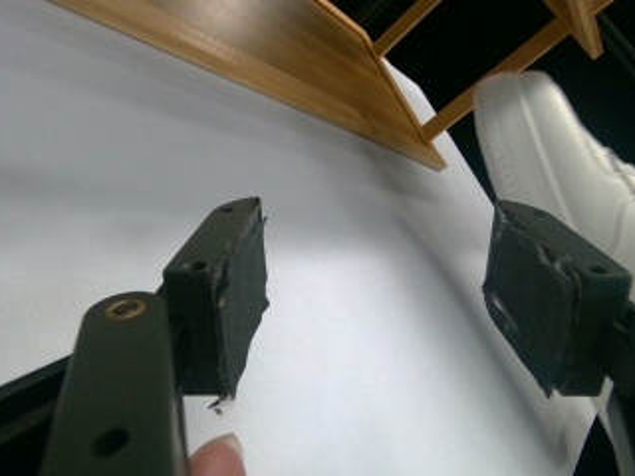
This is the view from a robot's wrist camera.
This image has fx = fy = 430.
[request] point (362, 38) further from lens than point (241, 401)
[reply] Yes
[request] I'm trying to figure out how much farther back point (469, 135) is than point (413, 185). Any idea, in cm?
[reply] 95.6 cm
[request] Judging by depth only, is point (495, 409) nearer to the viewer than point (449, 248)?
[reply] Yes
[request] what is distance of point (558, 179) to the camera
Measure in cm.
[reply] 25.5 cm
